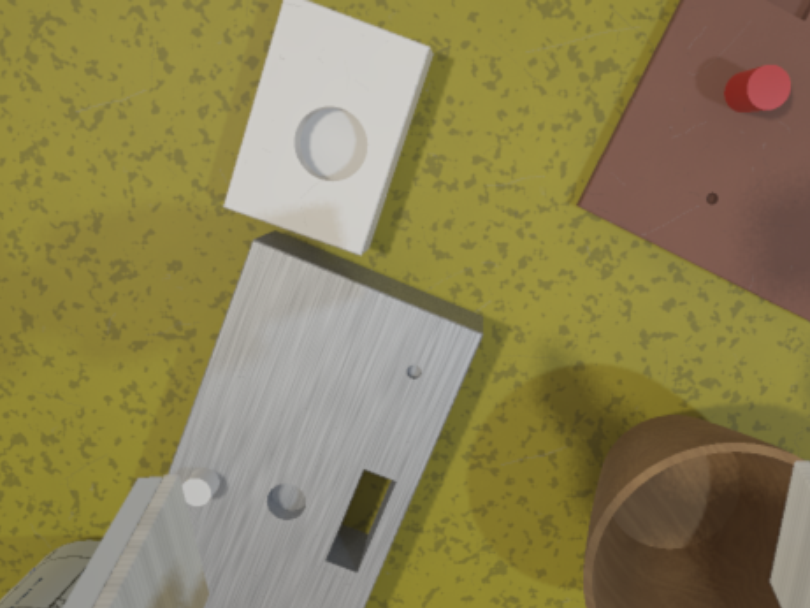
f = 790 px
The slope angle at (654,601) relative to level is 77°.
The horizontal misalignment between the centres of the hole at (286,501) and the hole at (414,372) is 67 mm.
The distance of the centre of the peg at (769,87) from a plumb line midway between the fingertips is 117 mm.
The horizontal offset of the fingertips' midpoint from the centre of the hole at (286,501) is 98 mm.
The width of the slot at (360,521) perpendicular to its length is 13 mm.
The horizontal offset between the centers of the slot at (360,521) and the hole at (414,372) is 59 mm.
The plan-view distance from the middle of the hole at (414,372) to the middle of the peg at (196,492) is 85 mm.
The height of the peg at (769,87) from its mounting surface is 24 mm.
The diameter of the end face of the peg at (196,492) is 10 mm.
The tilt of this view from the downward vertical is 13°.
